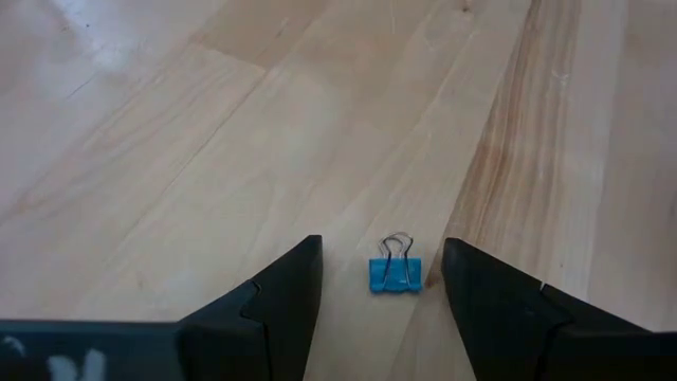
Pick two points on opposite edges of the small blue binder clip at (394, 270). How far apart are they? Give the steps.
True size ≈ 1.9 cm
Edge pixels: (394, 233), (395, 291)
Apparent size = sqrt((395 - 394)^2 + (291 - 233)^2) = 58 px
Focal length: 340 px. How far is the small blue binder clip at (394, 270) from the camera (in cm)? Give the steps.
Distance = focal length * true size / apparent size = 340 * 1.9 / 58 = 11.1 cm
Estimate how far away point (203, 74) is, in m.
0.145
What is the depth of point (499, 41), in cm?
15.7
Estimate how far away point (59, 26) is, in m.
0.158
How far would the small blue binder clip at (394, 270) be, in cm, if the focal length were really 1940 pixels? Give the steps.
Distance = focal length * true size / apparent size = 1940 * 1.9 / 58 = 63.6 cm
